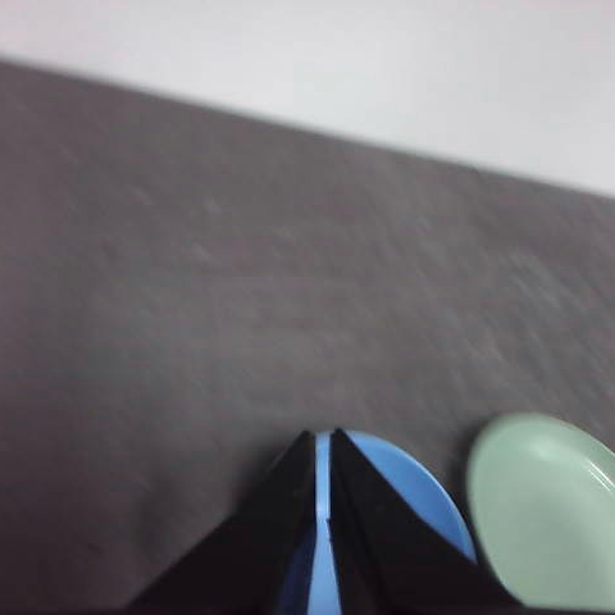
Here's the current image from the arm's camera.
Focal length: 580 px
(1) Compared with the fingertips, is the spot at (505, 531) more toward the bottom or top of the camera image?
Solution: The spot at (505, 531) is nearer the bottom of the camera image than the fingertips.
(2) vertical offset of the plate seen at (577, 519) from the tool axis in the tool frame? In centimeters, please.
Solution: It's 25.6 cm down in the gripper's frame.
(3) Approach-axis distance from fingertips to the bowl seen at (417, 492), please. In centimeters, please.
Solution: That'd be 21.2 cm.
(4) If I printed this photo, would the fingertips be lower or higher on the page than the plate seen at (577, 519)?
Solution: In the photo, the fingertips appear higher than the plate seen at (577, 519).
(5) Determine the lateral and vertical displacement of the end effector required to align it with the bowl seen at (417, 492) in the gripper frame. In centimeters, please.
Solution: It's 6.0 cm right and 17.8 cm down.
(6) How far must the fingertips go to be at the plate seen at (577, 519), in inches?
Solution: Distance is 17.0 in.
